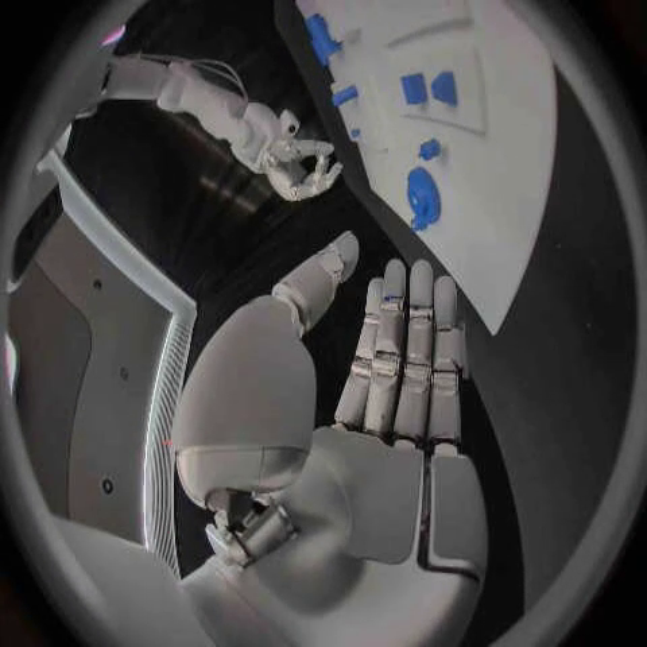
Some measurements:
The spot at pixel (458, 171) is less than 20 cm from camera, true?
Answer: Yes
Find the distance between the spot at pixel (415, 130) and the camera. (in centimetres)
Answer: Its depth is about 13.5 cm.
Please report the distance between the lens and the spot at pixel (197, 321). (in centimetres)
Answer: It's roughly 148.5 cm from the lens.
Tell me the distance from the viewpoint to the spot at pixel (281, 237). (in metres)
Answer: 1.280 m, roughly.
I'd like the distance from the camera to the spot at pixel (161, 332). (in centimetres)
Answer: Around 121.6 cm.
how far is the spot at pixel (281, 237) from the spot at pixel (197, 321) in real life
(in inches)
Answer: About 40.5 in.
